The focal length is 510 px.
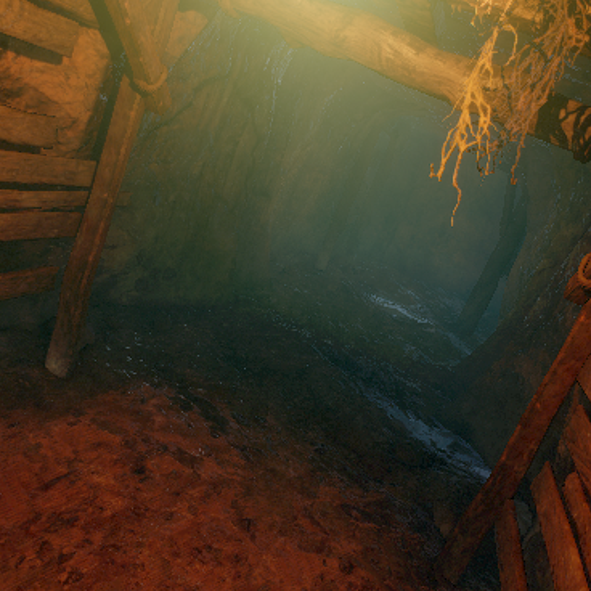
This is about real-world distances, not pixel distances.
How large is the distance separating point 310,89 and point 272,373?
17.6 feet

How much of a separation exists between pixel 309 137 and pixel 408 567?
8253 mm

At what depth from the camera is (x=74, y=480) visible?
401 cm

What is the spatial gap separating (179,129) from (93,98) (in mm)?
1851

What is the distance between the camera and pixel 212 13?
519 centimetres

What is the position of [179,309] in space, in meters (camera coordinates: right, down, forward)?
(-1.67, 0.22, 7.81)

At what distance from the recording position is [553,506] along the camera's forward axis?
121 inches

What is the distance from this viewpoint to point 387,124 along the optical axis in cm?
1329

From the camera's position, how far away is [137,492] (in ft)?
13.4

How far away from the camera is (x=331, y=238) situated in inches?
526

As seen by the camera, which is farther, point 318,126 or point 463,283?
point 463,283

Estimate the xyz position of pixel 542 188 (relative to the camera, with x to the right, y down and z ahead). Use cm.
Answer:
(517, -222, 1029)

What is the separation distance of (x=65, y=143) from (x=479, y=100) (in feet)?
12.1

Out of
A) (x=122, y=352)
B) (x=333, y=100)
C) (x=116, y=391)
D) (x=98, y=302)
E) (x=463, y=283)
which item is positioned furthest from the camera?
(x=463, y=283)

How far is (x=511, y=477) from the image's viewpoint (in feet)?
12.8

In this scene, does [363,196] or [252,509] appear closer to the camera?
[252,509]

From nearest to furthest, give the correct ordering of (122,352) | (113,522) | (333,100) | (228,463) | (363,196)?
(113,522) < (228,463) < (122,352) < (333,100) < (363,196)

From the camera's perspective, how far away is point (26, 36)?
148 inches

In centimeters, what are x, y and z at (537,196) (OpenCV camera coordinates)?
(515, -209, 1045)

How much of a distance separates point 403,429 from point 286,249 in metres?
7.96

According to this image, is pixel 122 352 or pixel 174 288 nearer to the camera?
pixel 122 352

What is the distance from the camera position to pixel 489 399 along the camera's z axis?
706cm

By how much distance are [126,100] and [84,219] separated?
3.68ft
